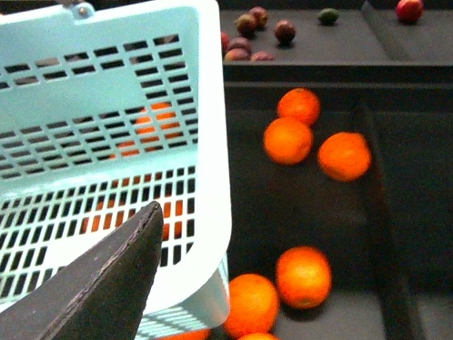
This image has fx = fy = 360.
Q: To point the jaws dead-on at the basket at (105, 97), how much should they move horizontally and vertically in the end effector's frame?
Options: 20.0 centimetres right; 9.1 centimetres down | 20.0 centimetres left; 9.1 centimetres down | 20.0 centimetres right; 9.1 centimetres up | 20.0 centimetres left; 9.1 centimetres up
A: 20.0 centimetres left; 9.1 centimetres down
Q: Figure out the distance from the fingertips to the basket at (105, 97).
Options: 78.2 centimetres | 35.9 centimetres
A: 35.9 centimetres
